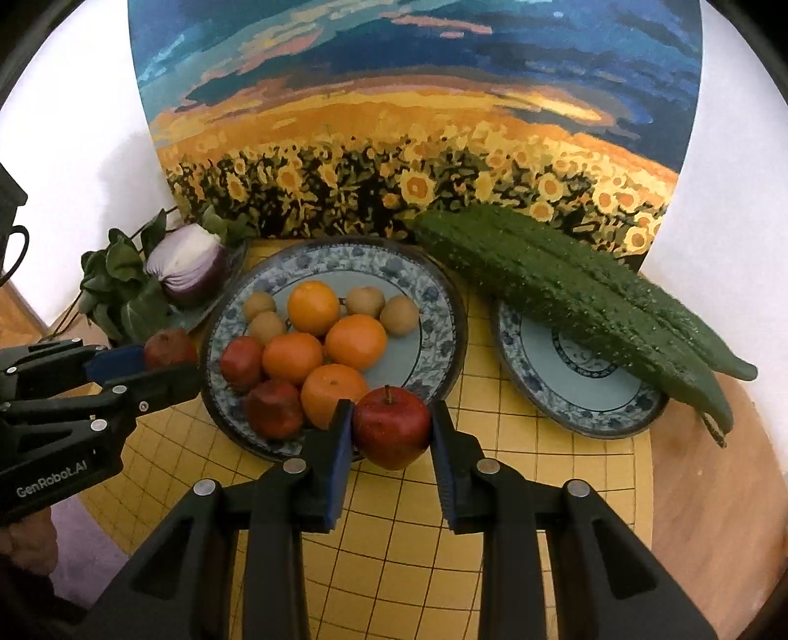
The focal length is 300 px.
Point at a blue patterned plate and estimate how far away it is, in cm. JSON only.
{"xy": [425, 361], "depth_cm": 17.3}
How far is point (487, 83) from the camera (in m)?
0.14
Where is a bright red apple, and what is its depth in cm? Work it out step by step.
Location: (392, 423)
Edge pixels: (362, 397), (420, 455)
Span in the image = √((420 − 362)² + (455 − 397)²) = 82 px
Actual span ≈ 3.0 cm
Distance = focal length × actual span ÷ span in the image = 300 × 3.0 ÷ 82 = 11.0 cm
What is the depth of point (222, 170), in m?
0.22
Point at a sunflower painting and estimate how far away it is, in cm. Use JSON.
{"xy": [315, 118], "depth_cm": 18.0}
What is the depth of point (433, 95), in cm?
15.6
